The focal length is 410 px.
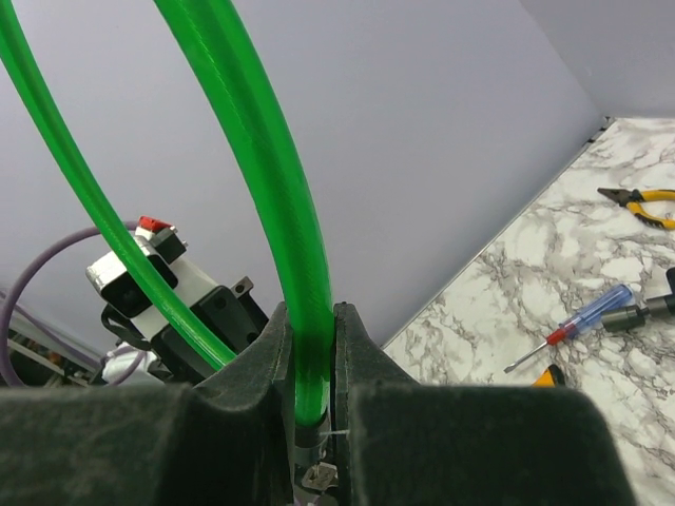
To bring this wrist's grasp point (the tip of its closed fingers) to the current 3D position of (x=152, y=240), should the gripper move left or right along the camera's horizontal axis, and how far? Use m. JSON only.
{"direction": "left", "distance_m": 0.117}

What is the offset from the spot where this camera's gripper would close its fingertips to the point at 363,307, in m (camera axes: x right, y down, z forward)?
(0.055, 0.092, 0.750)

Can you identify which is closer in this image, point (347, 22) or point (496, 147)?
point (347, 22)

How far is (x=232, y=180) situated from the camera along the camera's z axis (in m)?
0.75

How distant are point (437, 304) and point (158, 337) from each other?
655mm

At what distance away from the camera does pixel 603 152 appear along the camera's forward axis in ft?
2.43

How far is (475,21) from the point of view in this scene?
72.9cm

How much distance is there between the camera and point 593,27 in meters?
0.65

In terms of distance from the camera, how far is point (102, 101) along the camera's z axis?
0.67 meters

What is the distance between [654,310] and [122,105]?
0.81 meters

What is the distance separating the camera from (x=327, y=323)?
112mm

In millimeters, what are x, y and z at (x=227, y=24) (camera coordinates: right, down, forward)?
(-22, -44, 78)

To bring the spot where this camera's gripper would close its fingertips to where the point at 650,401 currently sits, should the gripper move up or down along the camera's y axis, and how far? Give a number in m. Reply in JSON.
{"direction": "down", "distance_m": 0.137}

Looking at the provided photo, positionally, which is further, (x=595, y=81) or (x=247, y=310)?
(x=595, y=81)

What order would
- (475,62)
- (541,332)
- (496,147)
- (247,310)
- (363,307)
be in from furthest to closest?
(363,307) → (496,147) → (475,62) → (541,332) → (247,310)

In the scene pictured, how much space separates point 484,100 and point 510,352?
0.47m

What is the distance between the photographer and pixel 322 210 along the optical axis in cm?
81.0

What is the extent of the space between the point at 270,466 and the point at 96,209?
0.433 ft

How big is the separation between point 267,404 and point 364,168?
75.6cm

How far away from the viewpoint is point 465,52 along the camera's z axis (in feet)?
2.45

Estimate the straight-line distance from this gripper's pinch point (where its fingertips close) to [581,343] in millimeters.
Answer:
519

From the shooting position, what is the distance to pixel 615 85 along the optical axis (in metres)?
0.73

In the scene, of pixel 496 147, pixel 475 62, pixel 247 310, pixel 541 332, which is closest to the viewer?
pixel 247 310

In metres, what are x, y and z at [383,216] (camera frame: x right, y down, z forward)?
(0.086, -0.079, 0.833)

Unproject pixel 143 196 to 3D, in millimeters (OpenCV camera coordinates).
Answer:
(-352, -106, 735)

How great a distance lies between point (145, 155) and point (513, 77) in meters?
0.69

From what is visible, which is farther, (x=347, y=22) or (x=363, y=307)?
(x=363, y=307)
